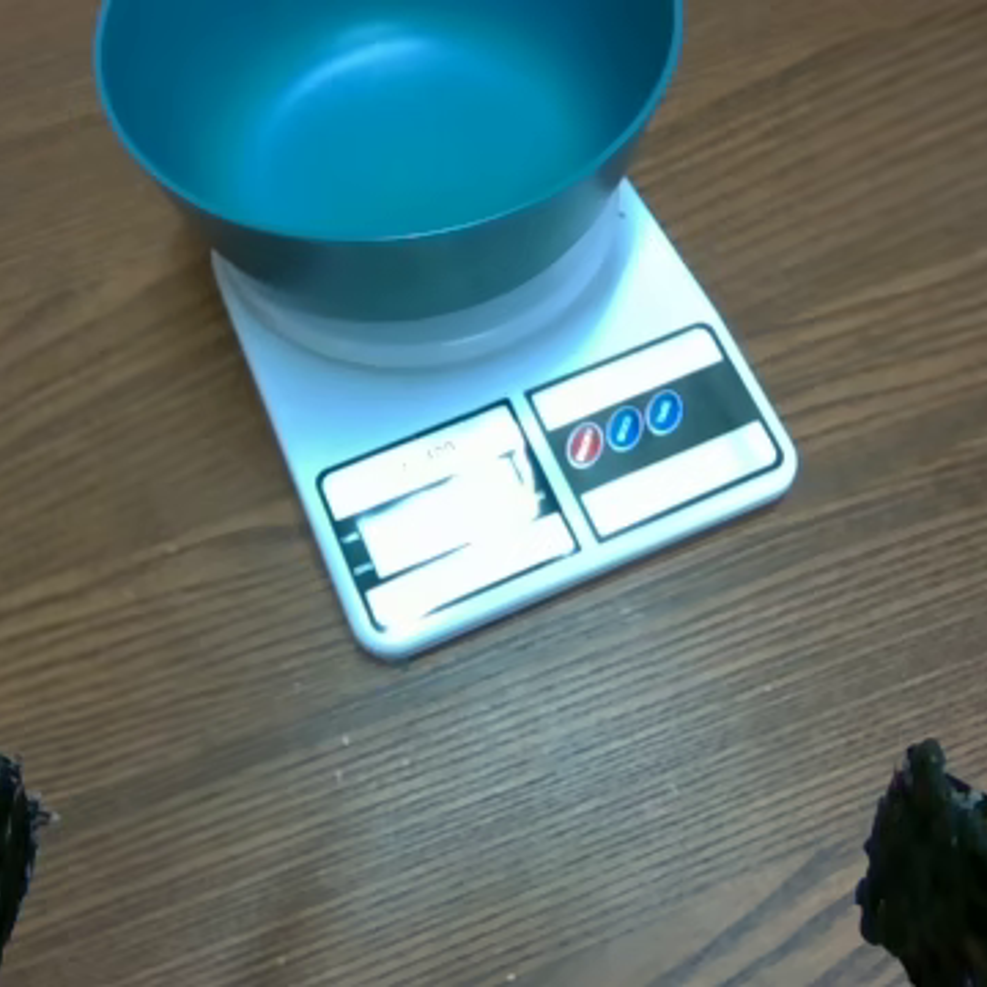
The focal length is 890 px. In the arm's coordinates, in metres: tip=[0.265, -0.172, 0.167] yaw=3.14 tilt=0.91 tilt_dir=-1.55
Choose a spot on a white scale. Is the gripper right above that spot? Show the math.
White scale: pixel (533, 434)
Spot straight below the gripper: (479, 886)
Error right in the image ≈ 0.017 m
Error up in the image ≈ 0.133 m
Image right, in the arm's axes = (cos(yaw), sin(yaw)) = (cos(3.14), sin(3.14)) = (-1.000, 0.002)
Image up, in the arm's axes = (-sin(yaw), cos(yaw)) = (-0.002, -1.000)
Move = error right · image right + error up · image up = 0.017 · (-1.000, 0.002) + 0.133 · (-0.002, -1.000) = (-0.017, -0.133) m
Goal = tip + move = (0.265, -0.172) + (-0.017, -0.133) = (0.248, -0.305) m
Length of the move = √((-0.017)² + (-0.133)²) = 0.134 m
Lined up (within 0.02 m)? 0.134 ≥ 0.02, so no
